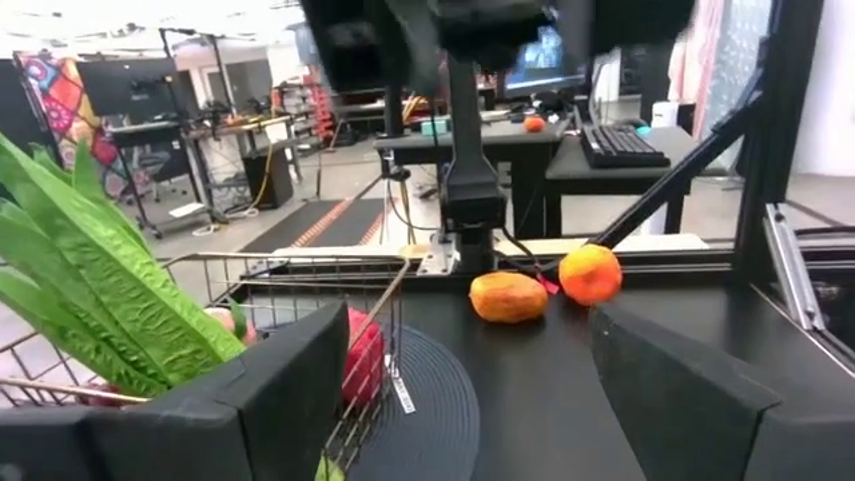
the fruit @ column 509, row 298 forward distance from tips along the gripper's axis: 36 cm
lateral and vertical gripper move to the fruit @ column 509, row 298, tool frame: Right by 8 cm, then down by 18 cm
